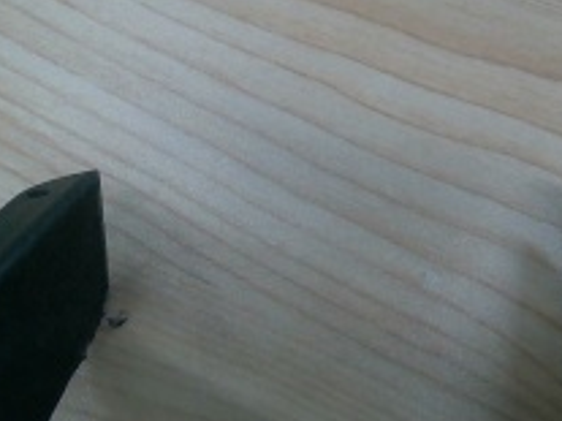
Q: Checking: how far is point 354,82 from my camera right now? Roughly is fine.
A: roughly 0.12 meters
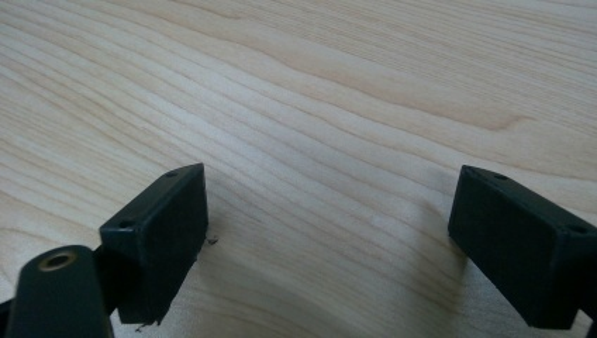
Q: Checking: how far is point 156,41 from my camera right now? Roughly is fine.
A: roughly 0.14 meters
